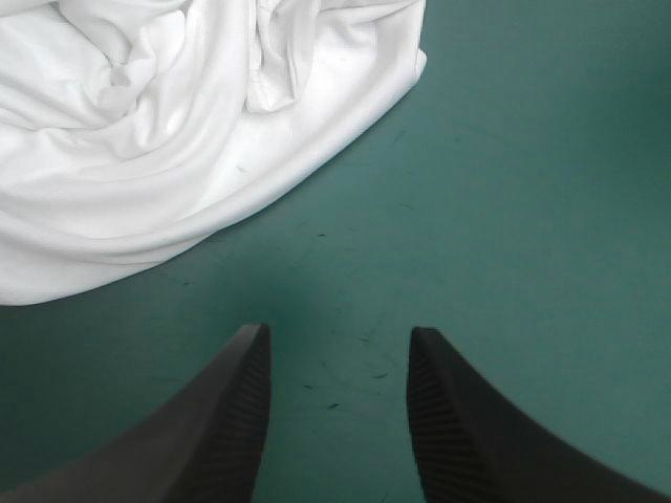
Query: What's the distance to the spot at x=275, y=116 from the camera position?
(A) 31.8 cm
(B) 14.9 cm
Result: A
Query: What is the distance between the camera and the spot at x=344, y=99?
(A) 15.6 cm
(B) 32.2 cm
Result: B
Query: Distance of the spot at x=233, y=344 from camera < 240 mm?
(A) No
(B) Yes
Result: B
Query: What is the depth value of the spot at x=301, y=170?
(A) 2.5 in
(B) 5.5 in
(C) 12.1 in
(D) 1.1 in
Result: C
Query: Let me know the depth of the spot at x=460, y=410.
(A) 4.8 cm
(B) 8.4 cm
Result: B
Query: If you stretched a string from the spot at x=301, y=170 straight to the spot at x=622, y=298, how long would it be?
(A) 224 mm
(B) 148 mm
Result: A
